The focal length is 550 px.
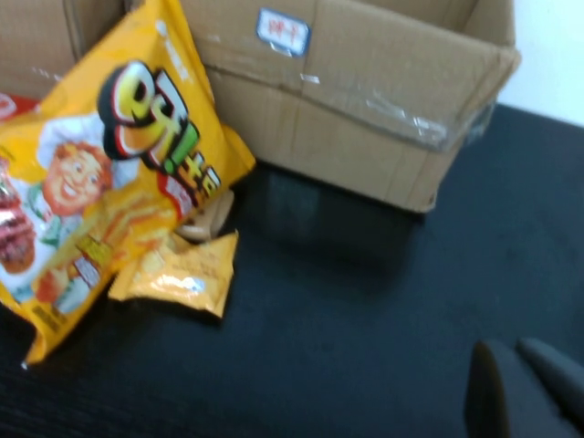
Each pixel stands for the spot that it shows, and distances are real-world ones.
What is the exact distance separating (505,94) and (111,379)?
49.6cm

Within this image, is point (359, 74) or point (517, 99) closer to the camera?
point (359, 74)

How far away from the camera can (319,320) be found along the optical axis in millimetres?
429

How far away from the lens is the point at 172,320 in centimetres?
41.2

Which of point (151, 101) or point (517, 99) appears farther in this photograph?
point (517, 99)

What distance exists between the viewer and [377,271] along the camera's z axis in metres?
0.46

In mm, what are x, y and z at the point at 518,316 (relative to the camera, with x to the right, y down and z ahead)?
(185, 69, 453)

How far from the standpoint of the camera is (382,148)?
0.45m

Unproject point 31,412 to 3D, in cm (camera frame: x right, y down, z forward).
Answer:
(-16.8, 11.8, 36.2)

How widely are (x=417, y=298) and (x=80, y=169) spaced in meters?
0.27

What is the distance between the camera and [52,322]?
0.36m

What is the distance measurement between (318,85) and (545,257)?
0.25 meters

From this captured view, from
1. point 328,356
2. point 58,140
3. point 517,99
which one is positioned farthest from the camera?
point 517,99

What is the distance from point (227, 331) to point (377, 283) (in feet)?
0.42

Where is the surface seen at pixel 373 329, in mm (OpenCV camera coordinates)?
(65, 77, 430)

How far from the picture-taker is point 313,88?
0.42 metres

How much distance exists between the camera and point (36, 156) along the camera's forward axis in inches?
13.06

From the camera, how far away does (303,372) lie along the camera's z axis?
0.40 m

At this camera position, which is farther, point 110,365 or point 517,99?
point 517,99

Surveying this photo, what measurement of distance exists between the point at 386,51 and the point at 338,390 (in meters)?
0.24

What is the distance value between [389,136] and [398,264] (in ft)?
0.35

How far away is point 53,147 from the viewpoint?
1.103ft

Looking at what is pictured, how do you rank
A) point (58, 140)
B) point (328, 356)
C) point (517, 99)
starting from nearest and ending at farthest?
1. point (58, 140)
2. point (328, 356)
3. point (517, 99)
